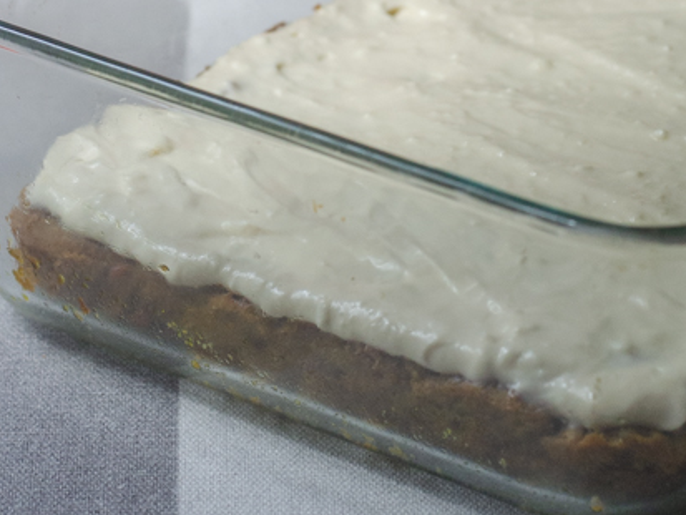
Distance from the brown cake edge near x=349, y=371 to point x=301, y=205? around 0.041m
Distance between point x=93, y=148 and point x=407, y=228 please around 0.082m
What depth does the camera see the brown cake edge near x=349, y=371 at? around 0.538m
Point x=203, y=188 — depth? around 0.546m
Quick one: depth of point x=93, y=148? around 0.557m
Estimate the camera's range to point x=407, y=228. around 0.518m
